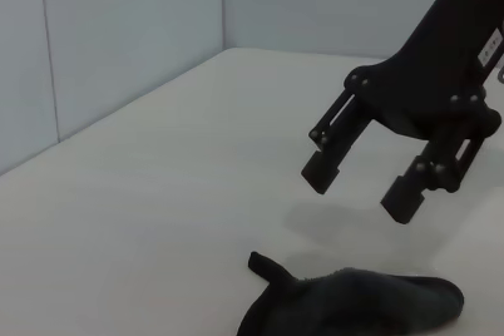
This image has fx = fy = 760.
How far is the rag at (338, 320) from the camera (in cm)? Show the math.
Physical size ~ 10.9 cm
Opposite edges: (249, 308), (425, 332)
Size in pixels = sqrt((425 - 249)**2 + (332 - 308)**2) = 178 px
Depth = focal length * physical size / size in pixels = 760 * 10.9 / 178 = 46.5 cm
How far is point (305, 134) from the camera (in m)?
0.757
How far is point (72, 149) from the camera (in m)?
0.750
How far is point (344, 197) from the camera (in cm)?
62.7
